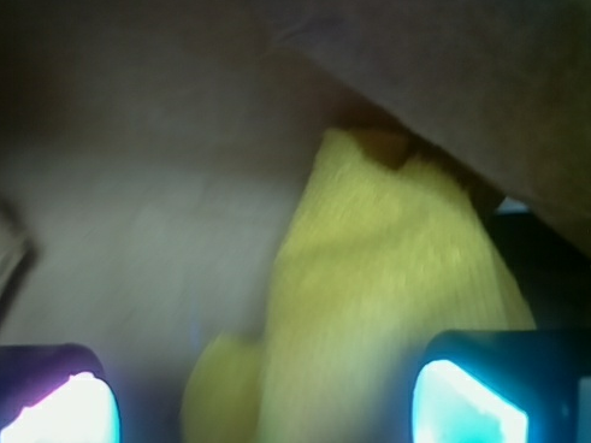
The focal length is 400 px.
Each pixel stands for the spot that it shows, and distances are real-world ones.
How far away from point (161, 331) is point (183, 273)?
0.062 feet

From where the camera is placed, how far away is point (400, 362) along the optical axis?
80mm

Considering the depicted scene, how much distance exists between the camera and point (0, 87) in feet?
0.340

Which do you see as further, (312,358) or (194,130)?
(194,130)

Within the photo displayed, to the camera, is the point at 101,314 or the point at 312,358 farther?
the point at 101,314

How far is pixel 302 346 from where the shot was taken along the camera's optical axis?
7.7 centimetres

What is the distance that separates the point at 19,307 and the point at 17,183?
38 mm

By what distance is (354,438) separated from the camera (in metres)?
0.076

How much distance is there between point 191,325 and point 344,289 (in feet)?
0.189

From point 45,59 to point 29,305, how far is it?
0.072 meters

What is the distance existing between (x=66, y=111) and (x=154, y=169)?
31 mm

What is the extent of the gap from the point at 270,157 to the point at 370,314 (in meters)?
0.062

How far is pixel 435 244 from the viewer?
88mm

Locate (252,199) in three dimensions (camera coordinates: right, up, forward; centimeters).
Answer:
(-1.4, 0.7, 12.6)

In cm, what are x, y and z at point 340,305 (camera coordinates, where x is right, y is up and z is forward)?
(0.9, -1.7, 8.1)

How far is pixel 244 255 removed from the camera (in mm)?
125

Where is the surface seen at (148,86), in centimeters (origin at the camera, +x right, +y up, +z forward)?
(-4.0, 3.8, 10.7)

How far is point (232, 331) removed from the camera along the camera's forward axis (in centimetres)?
12.0

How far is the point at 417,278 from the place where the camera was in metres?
0.084

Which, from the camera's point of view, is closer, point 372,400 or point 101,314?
point 372,400

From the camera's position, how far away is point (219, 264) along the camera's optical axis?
0.404 feet
